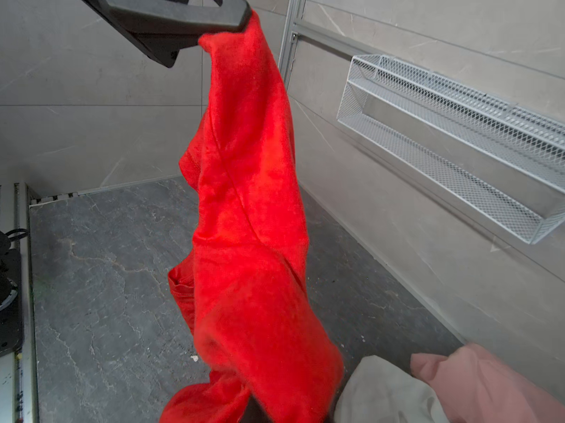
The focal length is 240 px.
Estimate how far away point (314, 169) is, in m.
0.83
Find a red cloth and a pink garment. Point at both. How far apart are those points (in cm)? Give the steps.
Red cloth: at (269, 351), depth ≈ 8.2 cm
Pink garment: at (483, 392), depth ≈ 37.9 cm
Difference across the image ≈ 39.4 cm
Depth difference = 37.9 − 8.2 = 29.7 cm
Distance = √(difference across the image² + depth difference²) = √(39.4² + 29.7²) = 49.3 cm
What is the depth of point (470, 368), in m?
0.41
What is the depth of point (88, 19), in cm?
49.6
